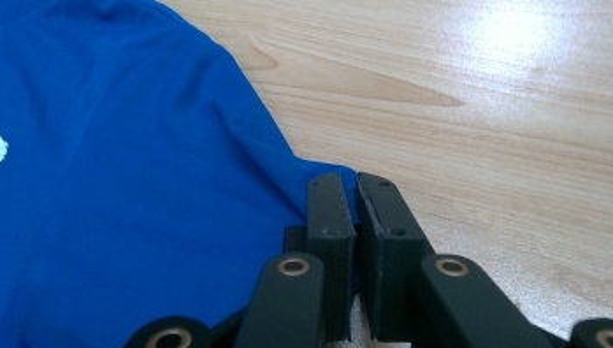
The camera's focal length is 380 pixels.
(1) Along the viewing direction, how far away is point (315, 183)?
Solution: Maybe 94 mm.
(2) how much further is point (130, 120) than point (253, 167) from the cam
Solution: Looks like 22 mm.
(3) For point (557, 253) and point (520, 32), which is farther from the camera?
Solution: Probably point (520, 32).
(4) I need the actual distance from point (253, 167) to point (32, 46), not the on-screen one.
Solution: It comes to 135 mm.
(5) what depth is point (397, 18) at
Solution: Estimated at 162 mm.
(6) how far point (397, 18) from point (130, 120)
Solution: The distance is about 114 mm.
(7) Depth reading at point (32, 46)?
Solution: It's 172 mm away.
